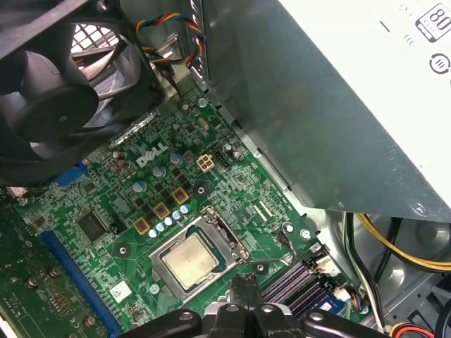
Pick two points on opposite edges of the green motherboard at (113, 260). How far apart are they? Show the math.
Real size ≈ 17.9 cm
Opposite edges: (14, 326), (260, 165)
Size in pixels = √((260 − 14)² + (326 − 165)²) = 294 px
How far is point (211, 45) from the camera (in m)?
0.165
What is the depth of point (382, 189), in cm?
10.5
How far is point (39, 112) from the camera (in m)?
0.112
